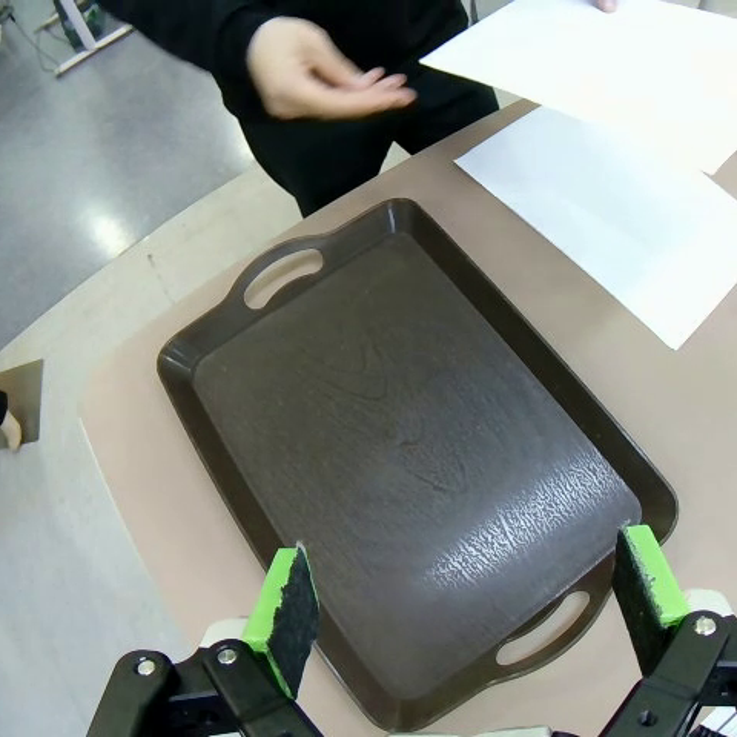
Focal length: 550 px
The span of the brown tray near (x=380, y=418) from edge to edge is 259 mm.
